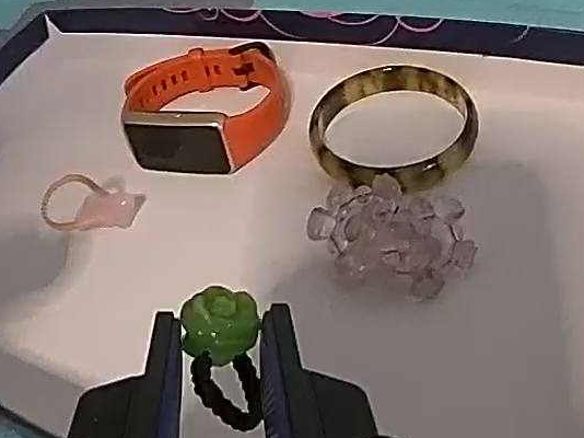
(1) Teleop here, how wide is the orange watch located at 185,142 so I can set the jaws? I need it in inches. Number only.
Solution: 2.5
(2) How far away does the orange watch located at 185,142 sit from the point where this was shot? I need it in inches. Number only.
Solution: 9.7
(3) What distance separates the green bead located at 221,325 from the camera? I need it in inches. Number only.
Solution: 4.7
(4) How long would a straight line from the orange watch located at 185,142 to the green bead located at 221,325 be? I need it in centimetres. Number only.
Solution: 13.3
